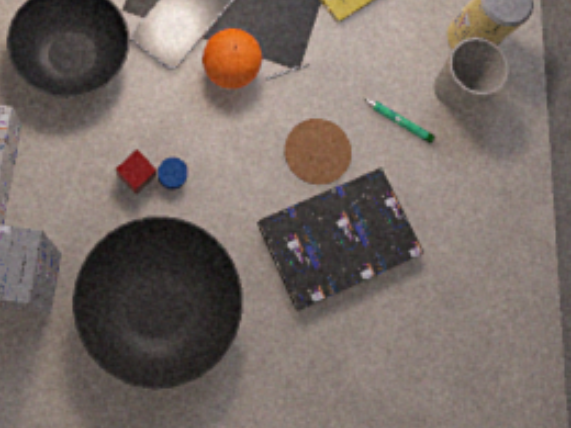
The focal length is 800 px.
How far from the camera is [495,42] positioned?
1.02 m

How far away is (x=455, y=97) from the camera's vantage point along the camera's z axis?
1.02 metres

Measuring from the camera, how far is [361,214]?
1.00m

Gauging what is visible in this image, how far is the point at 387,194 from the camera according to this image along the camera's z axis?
1009mm

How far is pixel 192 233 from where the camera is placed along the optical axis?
36.84 inches

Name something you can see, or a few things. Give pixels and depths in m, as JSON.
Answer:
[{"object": "book", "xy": [339, 238], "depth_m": 0.988}]

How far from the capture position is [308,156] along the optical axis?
1.02 meters

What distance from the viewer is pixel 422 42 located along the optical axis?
1.08 metres
